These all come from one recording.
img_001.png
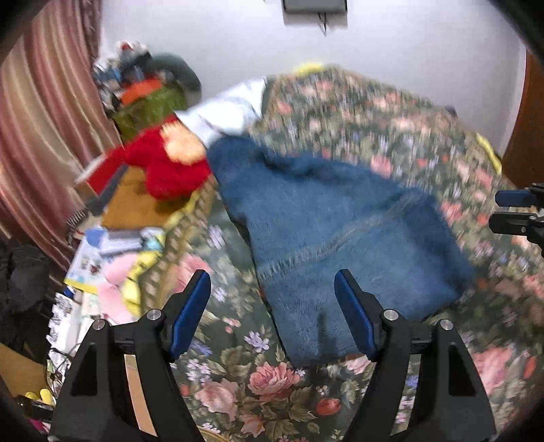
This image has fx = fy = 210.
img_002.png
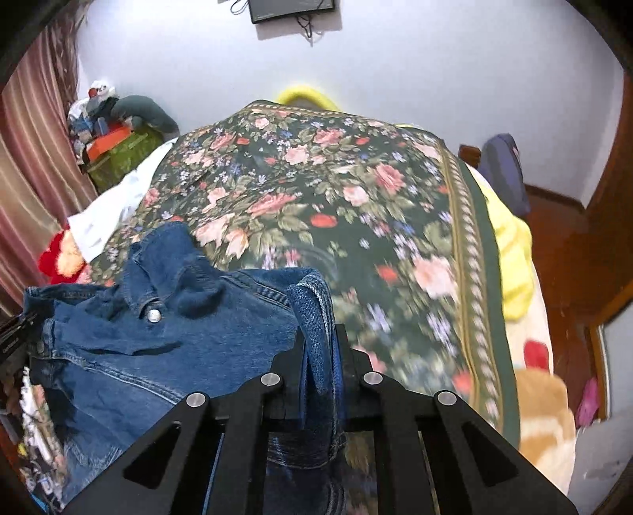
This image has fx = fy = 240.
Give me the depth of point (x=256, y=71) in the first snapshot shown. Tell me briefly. It's about 1.238 m away.
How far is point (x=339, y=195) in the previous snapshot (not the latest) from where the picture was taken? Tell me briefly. I'd say 0.239 m.
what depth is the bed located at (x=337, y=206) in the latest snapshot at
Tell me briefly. Close to 0.286 m.
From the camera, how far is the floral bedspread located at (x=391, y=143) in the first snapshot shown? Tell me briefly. It's about 0.363 m away.
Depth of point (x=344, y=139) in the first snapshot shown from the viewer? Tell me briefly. Approximately 0.406 m.
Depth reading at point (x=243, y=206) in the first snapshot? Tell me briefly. The camera is 0.227 m from point (x=243, y=206) in the first snapshot.
